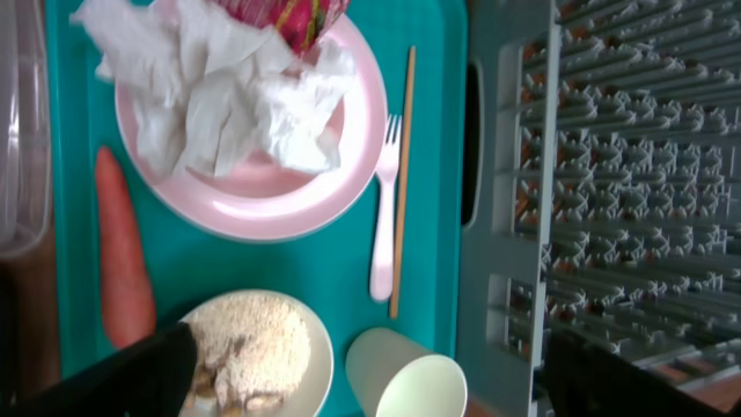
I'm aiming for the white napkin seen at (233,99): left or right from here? left
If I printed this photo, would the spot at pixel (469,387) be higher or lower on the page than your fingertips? lower
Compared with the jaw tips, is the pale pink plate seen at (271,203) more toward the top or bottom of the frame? top
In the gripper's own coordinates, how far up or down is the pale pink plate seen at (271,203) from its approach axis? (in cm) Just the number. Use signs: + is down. 4.8
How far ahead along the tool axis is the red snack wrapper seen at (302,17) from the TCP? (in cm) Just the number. 17.6
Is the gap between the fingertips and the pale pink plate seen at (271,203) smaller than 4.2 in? no
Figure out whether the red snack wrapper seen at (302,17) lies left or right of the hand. left
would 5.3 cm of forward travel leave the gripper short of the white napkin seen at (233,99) yes
